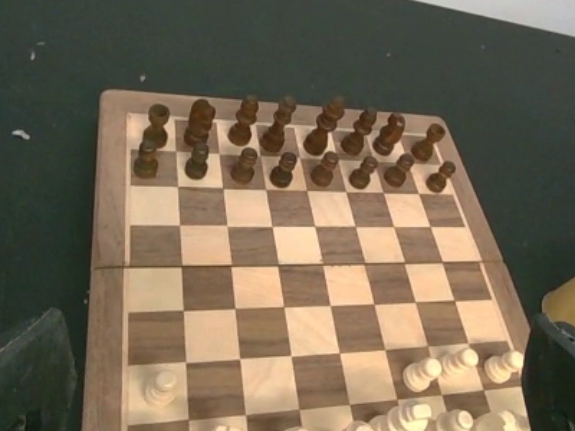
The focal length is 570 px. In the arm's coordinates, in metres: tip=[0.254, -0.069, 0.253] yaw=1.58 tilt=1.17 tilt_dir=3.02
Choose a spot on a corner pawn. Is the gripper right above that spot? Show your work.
Corner pawn: at (420, 374)
Where the gripper would land: below the picture
Error right in the picture ≈ 0.136 m
Error up in the picture ≈ 0.079 m
Picture right, in the arm's axes = (cos(yaw), sin(yaw)) = (cos(1.58), sin(1.58)) = (-0.009, 1.000)
Picture up, in the arm's axes = (-sin(yaw), cos(yaw)) = (-1.000, -0.009)
Move = error right * picture right + error up * picture up = 0.136 * (-0.009, 1.000) + 0.079 * (-1.000, -0.009) = (-0.080, 0.135) m
New position = tip + move = (0.254, -0.069) + (-0.080, 0.135) = (0.174, 0.066) m
Distance to move = sqrt((-0.080)^2 + 0.135^2) = 0.157 m
Lined up (within 0.02 m)? 0.157 >= 0.02, so no
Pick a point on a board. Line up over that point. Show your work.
Board: at (289, 302)
Where the gripper would land: below the picture
Error right in the picture ≈ 0.061 m
Error up in the picture ≈ 0.120 m
Picture right, in the arm's axes = (cos(yaw), sin(yaw)) = (cos(1.58), sin(1.58)) = (-0.009, 1.000)
Picture up, in the arm's axes = (-sin(yaw), cos(yaw)) = (-1.000, -0.009)
Move = error right * picture right + error up * picture up = 0.061 * (-0.009, 1.000) + 0.120 * (-1.000, -0.009) = (-0.121, 0.060) m
New position = tip + move = (0.254, -0.069) + (-0.121, 0.060) = (0.133, -0.009) m
Distance to move = sqrt((-0.121)^2 + 0.060^2) = 0.135 m
Lined up to begin with (within 0.02 m)? 0.135 >= 0.02, so no
